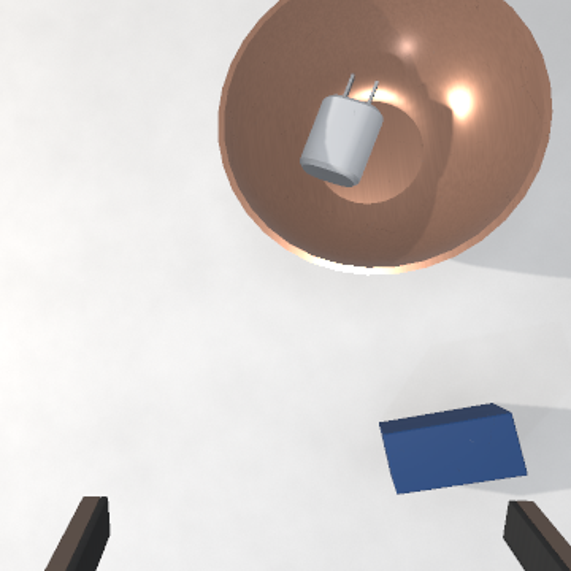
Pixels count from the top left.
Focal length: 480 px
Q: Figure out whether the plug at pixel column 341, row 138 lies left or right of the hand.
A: right
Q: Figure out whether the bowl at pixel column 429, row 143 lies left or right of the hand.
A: right
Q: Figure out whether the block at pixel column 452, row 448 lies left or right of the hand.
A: right
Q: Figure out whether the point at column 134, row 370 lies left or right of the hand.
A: left
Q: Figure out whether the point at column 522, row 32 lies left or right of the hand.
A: right
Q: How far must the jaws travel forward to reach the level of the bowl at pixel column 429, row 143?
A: about 16.6 centimetres
